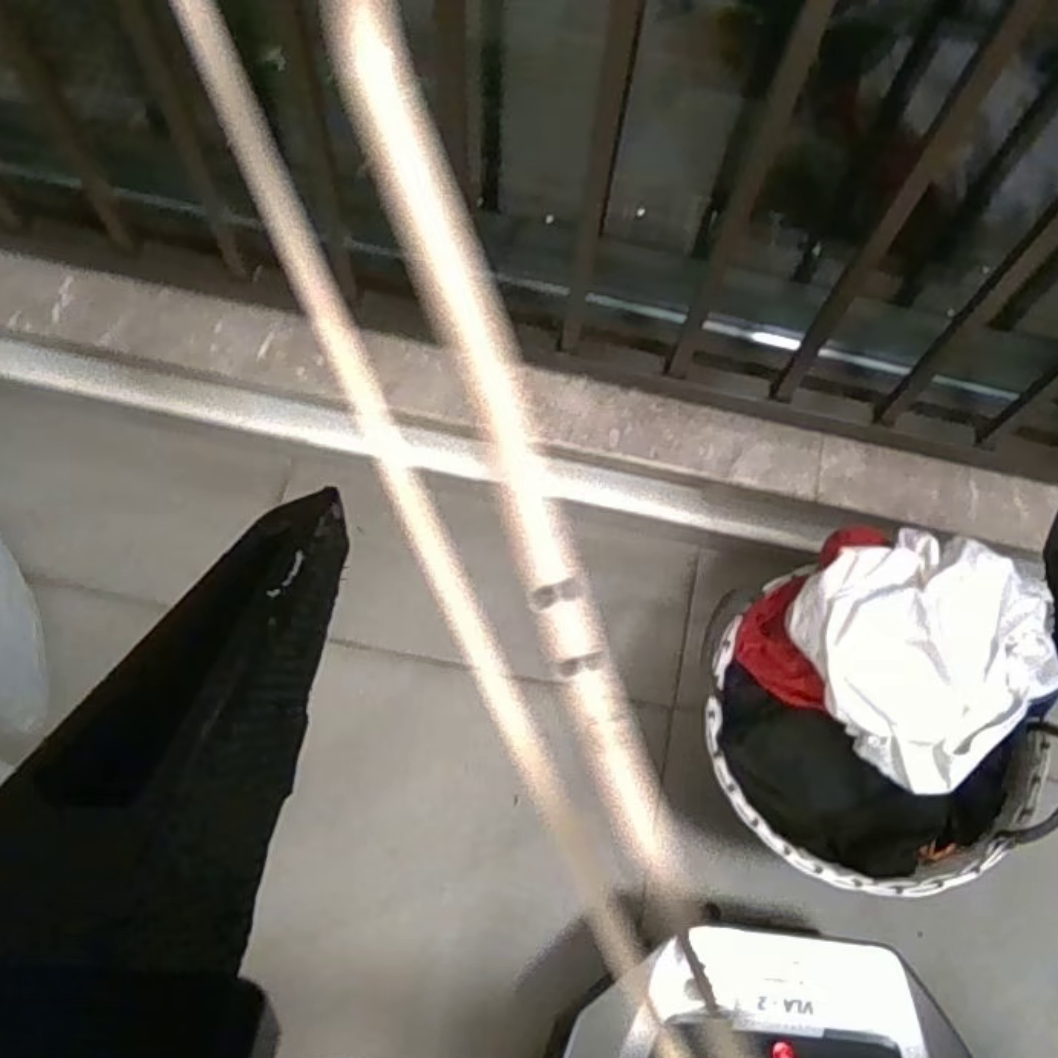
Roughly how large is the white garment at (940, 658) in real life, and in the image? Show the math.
Physical span ≈ 25.2 cm
Endpoints: (841, 551), (1009, 732)
Apparent span = √((1009 − 841)² + (732 − 551)²) = 247 px
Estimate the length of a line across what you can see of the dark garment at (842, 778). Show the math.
Physical span ≈ 31.0 cm
Endpoints: (719, 746), (993, 819)
Apparent span = √((993 − 719)² + (819 − 746)²) = 284 px
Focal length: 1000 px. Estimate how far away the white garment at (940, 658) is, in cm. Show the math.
Depth = focal length × physical span ÷ apparent span = 1000 × 25.2 ÷ 247 = 102.0 cm
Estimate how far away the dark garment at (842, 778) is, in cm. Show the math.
Depth = focal length × physical span ÷ apparent span = 1000 × 31.0 ÷ 284 = 109.2 cm
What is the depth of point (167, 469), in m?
1.395
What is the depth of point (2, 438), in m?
1.375
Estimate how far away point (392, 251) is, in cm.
106.4
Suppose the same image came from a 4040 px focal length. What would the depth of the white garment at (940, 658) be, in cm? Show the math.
Depth = focal length × physical span ÷ apparent span = 4040 × 25.2 ÷ 247 = 412.2 cm
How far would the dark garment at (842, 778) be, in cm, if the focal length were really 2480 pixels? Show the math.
Depth = focal length × physical span ÷ apparent span = 2480 × 31.0 ÷ 284 = 270.7 cm
